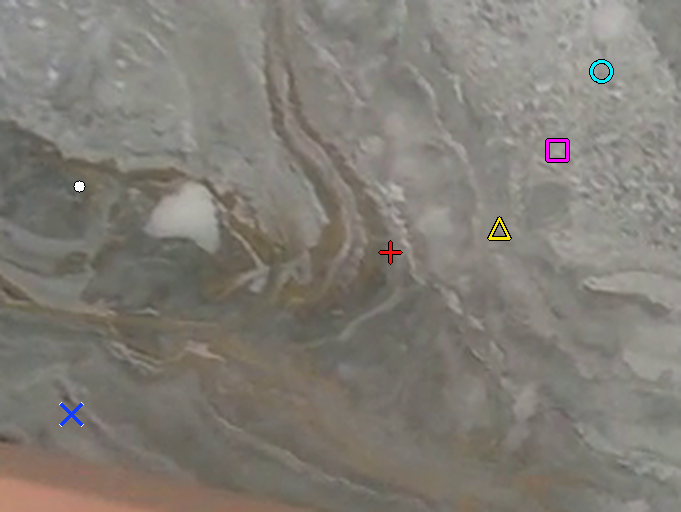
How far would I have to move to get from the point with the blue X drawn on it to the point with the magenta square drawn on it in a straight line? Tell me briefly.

Straight line: 14.3cm.

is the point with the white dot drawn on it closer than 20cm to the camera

No

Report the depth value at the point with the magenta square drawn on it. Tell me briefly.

Approximately 26.3cm.

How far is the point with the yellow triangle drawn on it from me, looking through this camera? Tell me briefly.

The point with the yellow triangle drawn on it sits about 26.1cm away.

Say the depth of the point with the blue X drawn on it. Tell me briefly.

I'd say 27.9cm.

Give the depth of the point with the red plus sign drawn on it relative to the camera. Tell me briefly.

26.8cm.

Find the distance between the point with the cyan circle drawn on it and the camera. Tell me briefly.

The point with the cyan circle drawn on it sits about 26.6cm away.

